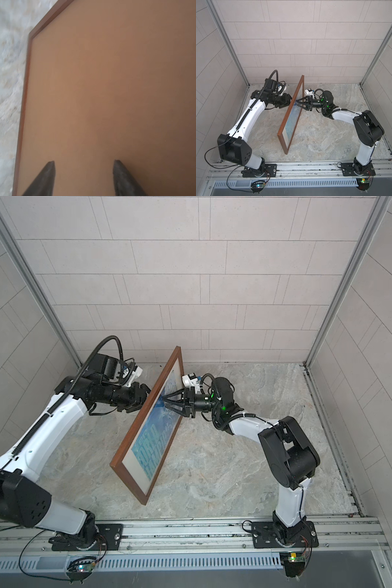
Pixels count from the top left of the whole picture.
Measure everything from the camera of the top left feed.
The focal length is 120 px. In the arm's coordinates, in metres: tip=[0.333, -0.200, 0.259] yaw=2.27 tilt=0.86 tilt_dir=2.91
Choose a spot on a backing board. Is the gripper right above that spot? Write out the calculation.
Backing board: pixel (124, 75)
Where the gripper would land: (7, 121)
Offset right in the image ≈ 0.024 m
Offset up in the image ≈ 0.066 m
Image right, in the arm's axes = (cos(yaw), sin(yaw)) = (cos(2.27), sin(2.27)) = (-0.644, 0.765)
Image up, in the arm's axes = (-sin(yaw), cos(yaw)) = (-0.765, -0.644)
Move = offset right × image right + offset up × image up = 0.024 × (-0.644, 0.765) + 0.066 × (-0.765, -0.644) = (-0.066, -0.024) m
Goal = tip + move = (0.333, -0.200) + (-0.066, -0.024) = (0.267, -0.224) m
Length of the move = √((-0.066)² + (-0.024)²) = 0.070 m
Lined up (within 0.02 m)? 0.070 ≥ 0.02, so no
